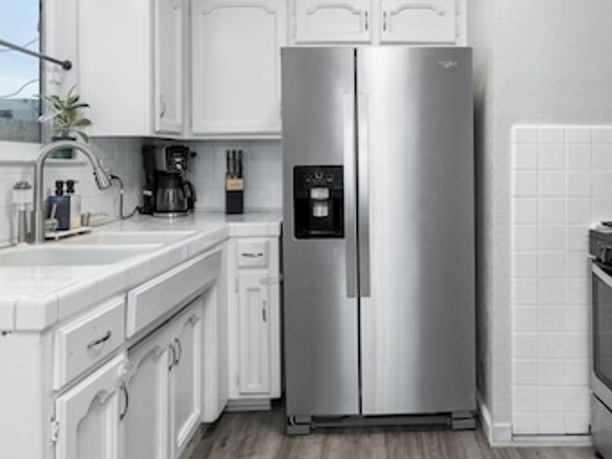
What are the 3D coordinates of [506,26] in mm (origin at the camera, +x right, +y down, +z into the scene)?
(833, -845, 2236)

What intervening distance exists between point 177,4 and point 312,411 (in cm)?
209

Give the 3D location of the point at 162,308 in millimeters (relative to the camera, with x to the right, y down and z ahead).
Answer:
(-435, 239, 1940)

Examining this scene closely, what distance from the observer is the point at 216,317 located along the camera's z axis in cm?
266

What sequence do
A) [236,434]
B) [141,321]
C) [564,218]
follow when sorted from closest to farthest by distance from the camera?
[141,321] → [564,218] → [236,434]

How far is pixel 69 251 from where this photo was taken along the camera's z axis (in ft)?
7.01

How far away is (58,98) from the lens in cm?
263

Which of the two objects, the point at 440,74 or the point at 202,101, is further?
the point at 202,101

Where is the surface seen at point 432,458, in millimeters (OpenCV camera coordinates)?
(519, 909, 2372)

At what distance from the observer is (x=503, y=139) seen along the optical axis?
2291 mm

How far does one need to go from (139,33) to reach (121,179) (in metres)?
0.77

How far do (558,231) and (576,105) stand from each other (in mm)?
532

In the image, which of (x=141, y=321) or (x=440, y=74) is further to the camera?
(x=440, y=74)

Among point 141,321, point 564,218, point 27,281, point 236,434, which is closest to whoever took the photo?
point 27,281

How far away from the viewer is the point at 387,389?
101 inches

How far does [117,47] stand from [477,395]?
230 centimetres

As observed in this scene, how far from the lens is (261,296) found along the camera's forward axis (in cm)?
277

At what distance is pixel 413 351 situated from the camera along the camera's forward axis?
2.53 m

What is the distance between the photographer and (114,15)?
2.66 meters

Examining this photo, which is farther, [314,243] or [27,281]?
[314,243]

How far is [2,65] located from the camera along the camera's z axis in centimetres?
231

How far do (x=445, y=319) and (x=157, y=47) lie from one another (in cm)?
180

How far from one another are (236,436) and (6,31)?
74.2 inches
